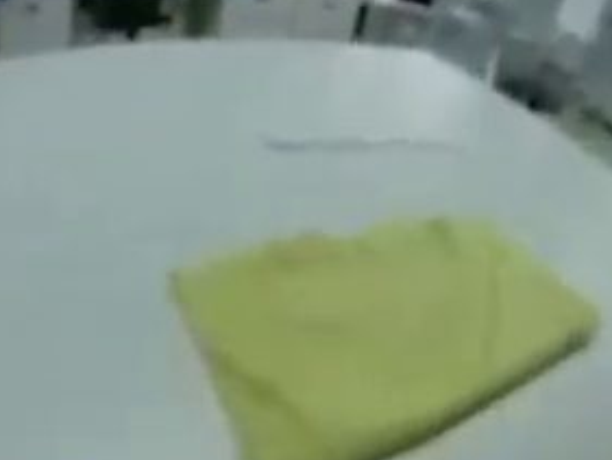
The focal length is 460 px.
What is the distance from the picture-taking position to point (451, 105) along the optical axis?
928 mm

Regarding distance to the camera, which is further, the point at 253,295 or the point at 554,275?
the point at 554,275

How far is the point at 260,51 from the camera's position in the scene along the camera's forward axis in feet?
3.40

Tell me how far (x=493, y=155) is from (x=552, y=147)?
23.2cm

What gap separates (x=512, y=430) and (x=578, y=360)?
0.13 meters

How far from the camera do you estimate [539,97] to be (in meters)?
3.21

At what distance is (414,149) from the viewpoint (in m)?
0.70

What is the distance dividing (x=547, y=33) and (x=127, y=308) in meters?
4.54

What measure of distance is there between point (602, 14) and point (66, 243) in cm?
536.0

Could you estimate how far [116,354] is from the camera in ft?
1.04

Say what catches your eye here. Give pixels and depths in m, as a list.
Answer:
- folded garment [380, 343]: 0.354 m

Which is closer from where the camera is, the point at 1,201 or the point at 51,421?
the point at 51,421

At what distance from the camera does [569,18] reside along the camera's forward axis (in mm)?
3554

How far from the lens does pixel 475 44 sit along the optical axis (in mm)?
2514

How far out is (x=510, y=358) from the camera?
358 mm

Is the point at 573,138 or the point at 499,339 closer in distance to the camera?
the point at 499,339

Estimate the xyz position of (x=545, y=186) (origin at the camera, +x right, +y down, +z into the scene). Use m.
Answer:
(0.389, -0.081, 0.689)

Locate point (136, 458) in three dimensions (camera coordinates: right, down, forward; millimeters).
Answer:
(-111, 138, 252)
